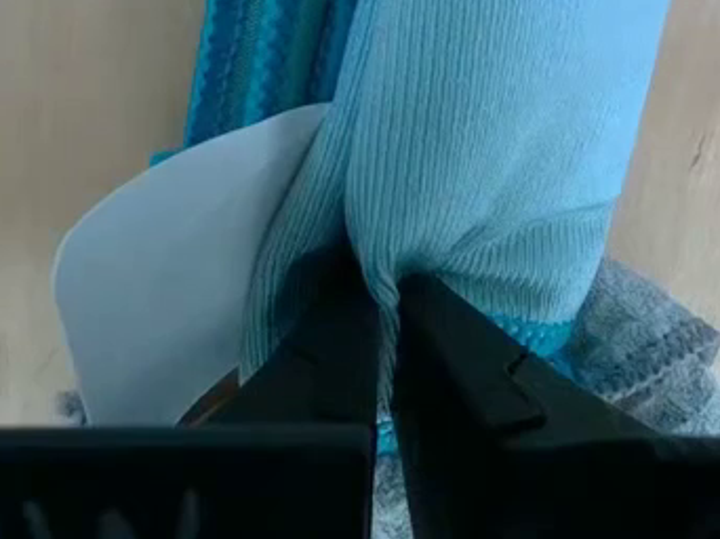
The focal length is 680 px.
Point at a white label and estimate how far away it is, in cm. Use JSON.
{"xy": [171, 274], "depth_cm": 9.2}
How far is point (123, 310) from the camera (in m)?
0.092
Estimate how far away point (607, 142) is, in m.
0.099
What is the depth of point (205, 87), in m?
0.094
